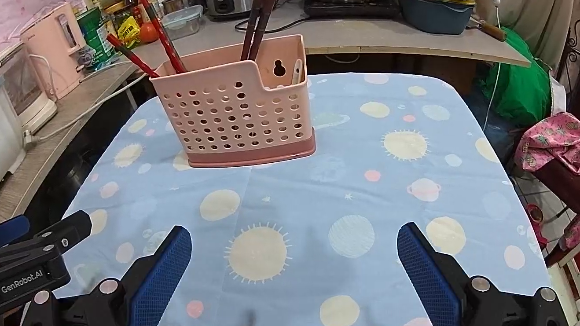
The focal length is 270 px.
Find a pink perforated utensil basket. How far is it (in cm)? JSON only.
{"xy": [233, 112], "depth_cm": 31.3}
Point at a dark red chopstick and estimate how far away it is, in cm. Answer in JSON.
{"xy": [113, 41], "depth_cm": 23.8}
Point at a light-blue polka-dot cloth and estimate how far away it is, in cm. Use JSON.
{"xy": [294, 322], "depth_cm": 21.2}
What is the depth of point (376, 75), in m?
0.508
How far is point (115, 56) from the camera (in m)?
0.725
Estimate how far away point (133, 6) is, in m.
0.828
